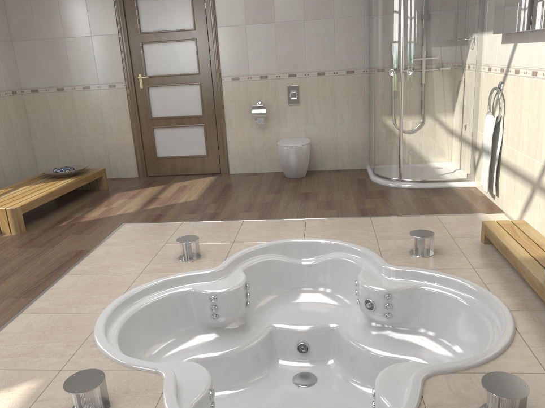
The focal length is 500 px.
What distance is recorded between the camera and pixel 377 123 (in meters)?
4.81

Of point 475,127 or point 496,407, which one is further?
point 475,127

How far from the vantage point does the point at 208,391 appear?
2065mm

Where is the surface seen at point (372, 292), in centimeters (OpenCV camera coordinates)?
(57, 50, 286)

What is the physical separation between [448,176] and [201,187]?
2.41 meters

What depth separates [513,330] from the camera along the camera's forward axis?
2218 mm

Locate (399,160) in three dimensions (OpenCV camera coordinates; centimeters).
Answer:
(117, -40, 465)

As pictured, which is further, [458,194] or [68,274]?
[458,194]

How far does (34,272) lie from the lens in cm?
323

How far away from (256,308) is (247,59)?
2.97m

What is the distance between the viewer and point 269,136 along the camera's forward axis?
551 centimetres

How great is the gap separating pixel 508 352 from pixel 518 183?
5.89ft

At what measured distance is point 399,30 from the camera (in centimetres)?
435

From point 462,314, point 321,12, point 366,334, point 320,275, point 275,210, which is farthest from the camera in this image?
point 321,12

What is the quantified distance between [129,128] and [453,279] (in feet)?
13.4

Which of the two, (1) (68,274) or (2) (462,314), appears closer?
(2) (462,314)

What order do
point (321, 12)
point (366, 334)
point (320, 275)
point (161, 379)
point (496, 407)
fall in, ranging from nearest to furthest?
1. point (496, 407)
2. point (161, 379)
3. point (366, 334)
4. point (320, 275)
5. point (321, 12)

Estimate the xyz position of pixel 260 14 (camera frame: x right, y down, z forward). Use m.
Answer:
(-0.12, -1.94, 5.16)

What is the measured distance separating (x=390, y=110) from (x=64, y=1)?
3588 millimetres

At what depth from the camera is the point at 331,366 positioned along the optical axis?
3.14 metres

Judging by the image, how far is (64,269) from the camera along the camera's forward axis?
10.7 feet

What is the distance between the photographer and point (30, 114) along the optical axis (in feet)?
18.7

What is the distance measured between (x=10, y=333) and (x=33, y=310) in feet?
0.78
